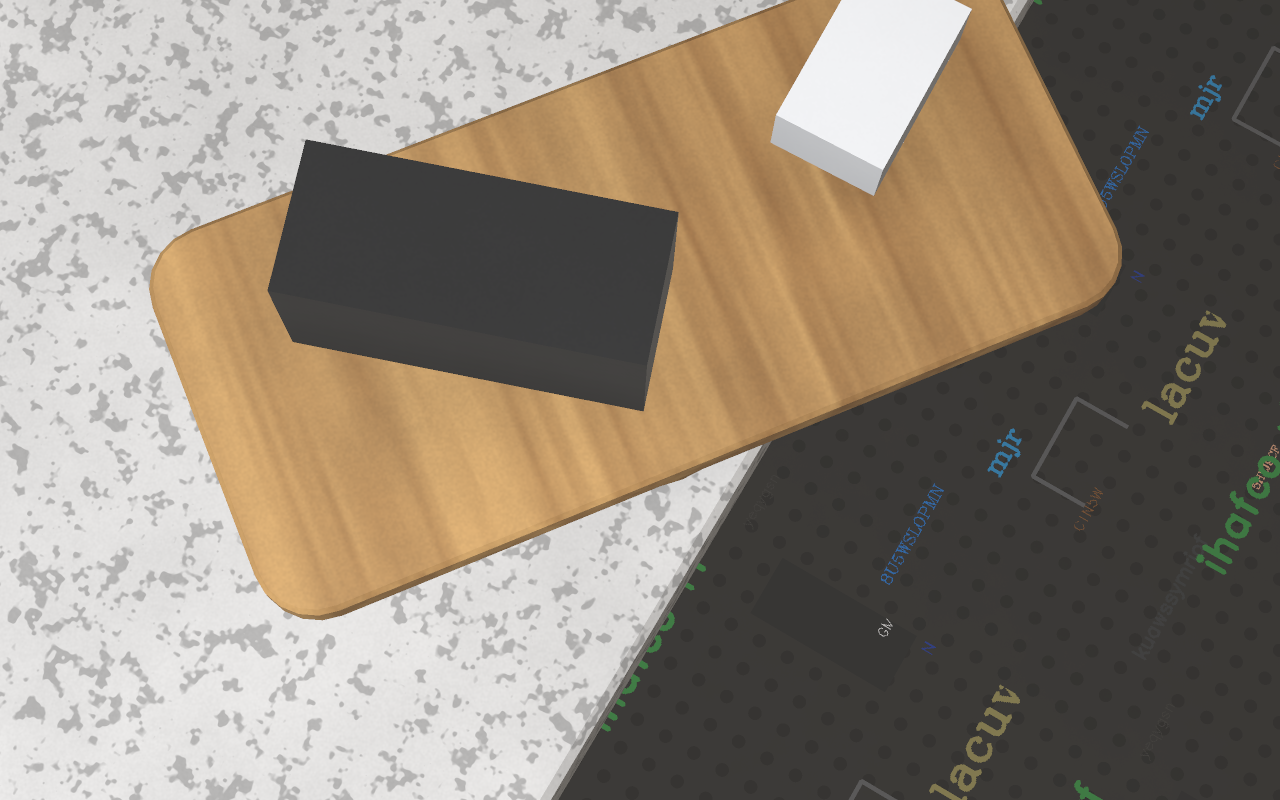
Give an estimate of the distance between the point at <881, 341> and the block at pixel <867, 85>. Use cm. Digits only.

5.1

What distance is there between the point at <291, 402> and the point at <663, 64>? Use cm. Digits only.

10.3

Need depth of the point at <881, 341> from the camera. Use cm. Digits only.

44.2

